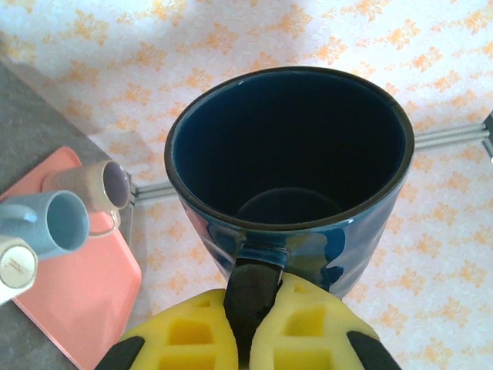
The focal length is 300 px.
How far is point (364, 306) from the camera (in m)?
0.675
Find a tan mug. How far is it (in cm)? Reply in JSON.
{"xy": [102, 184], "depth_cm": 48.9}
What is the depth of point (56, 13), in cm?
43.1
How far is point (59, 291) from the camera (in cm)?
50.6
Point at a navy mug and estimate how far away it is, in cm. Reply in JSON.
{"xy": [288, 159], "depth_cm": 16.8}
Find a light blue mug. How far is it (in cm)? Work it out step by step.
Location: (38, 225)
Endpoints: (40, 193), (48, 258)
Apparent span = √((48 − 40)² + (258 − 193)²) = 65 px
Physical span ≈ 9.1 cm
Distance = focal length × physical span / apparent span = 300 × 9.1 / 65 = 42.0 cm
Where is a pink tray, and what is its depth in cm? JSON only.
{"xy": [79, 301], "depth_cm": 54.9}
